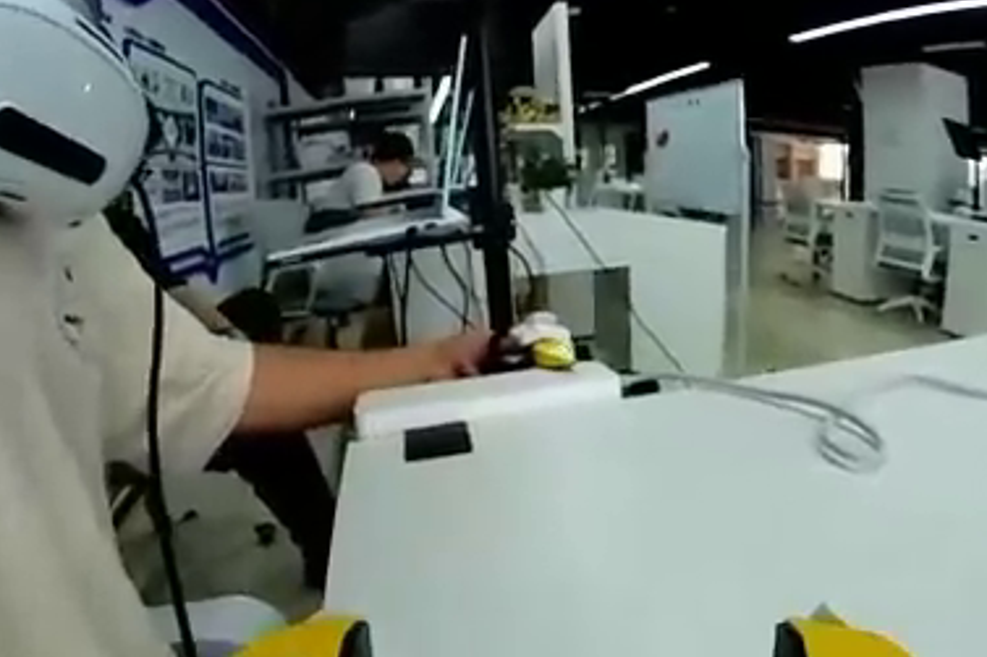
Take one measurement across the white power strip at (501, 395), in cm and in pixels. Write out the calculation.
Real span: about 22.3 cm
Opposite edges: (354, 418), (618, 378)
Apparent span = sqrt((618 - 354)^2 + (418 - 378)^2) = 267 px
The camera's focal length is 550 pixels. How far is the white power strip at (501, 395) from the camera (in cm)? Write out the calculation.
Depth = focal length * real span / apparent span = 550 * 22.3 / 267 = 45.9 cm
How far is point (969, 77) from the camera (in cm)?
440.7
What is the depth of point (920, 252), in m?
3.082
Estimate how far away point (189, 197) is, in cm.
239.7
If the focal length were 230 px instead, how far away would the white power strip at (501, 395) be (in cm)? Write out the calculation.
Depth = focal length * real span / apparent span = 230 * 22.3 / 267 = 19.2 cm
